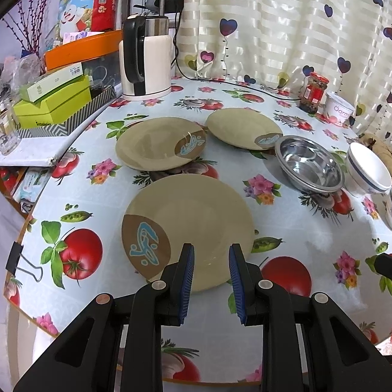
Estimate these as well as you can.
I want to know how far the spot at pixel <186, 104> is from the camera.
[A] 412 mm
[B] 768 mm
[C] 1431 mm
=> A
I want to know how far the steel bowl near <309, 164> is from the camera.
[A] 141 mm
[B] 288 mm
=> B
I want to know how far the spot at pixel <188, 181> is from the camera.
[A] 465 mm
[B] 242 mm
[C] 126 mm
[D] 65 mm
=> B
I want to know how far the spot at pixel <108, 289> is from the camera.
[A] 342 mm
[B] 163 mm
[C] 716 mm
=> B
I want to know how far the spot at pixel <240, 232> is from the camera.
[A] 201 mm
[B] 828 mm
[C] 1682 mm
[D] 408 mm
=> A
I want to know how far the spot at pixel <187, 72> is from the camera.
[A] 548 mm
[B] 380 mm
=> A
